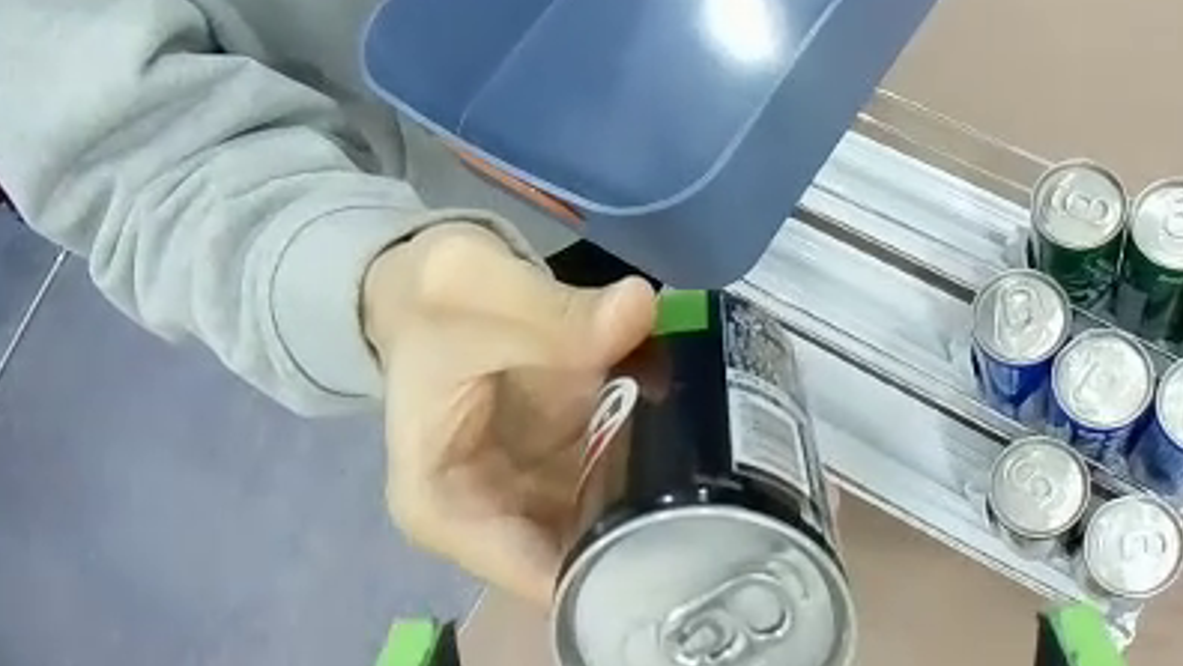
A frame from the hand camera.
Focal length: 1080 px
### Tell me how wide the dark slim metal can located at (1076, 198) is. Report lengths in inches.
1.9in

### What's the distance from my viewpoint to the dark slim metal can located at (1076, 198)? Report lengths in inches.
21.7in

